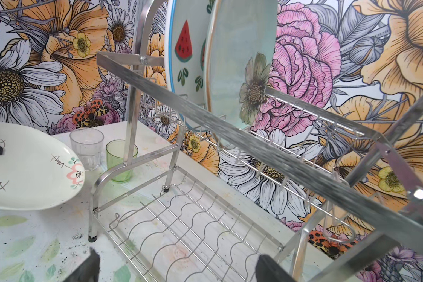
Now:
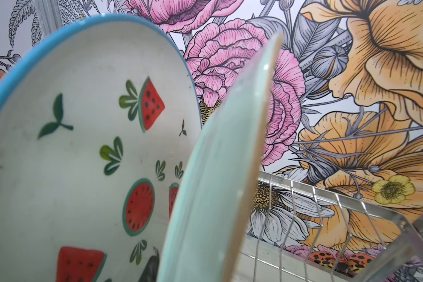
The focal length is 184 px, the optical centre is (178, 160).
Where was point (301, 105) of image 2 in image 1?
[333, 85]
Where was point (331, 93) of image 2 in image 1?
[361, 78]
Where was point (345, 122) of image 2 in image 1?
[368, 107]
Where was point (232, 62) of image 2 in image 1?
[284, 39]
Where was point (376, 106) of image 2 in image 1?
[398, 95]
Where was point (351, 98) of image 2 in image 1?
[377, 85]
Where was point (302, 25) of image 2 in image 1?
[350, 15]
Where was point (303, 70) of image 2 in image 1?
[342, 55]
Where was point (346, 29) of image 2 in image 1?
[386, 24]
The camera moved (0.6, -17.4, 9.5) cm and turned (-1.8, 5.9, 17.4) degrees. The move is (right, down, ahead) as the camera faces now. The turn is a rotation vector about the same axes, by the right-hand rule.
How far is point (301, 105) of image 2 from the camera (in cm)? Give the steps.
In image 1: (333, 85)
Lens distortion: small, but non-square pixels can throw off triangulation
Estimated depth: about 36.9 cm
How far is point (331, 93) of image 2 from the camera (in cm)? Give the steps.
In image 1: (361, 78)
Lens distortion: small, but non-square pixels can throw off triangulation
Estimated depth: about 34.1 cm
